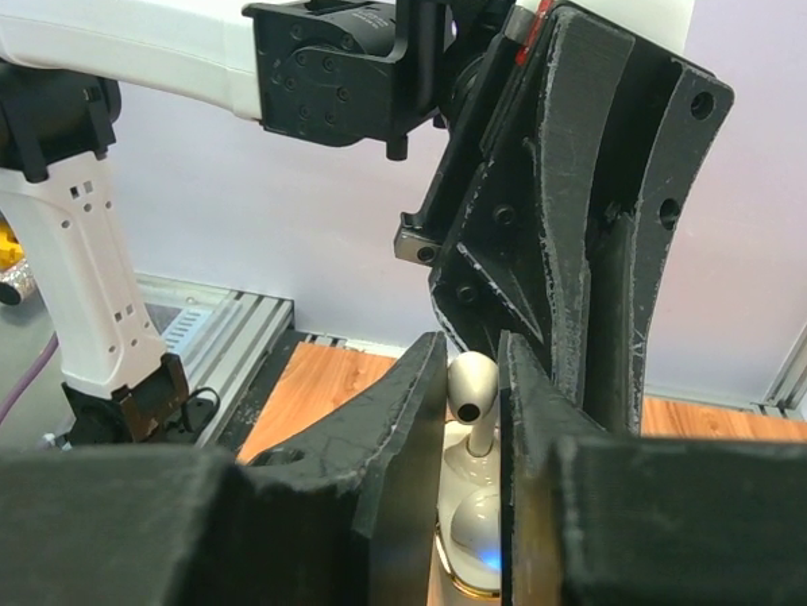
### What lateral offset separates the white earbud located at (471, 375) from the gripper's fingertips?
Right 0.2 centimeters

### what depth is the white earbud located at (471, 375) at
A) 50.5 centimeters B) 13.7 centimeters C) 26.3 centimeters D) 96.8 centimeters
B) 13.7 centimeters

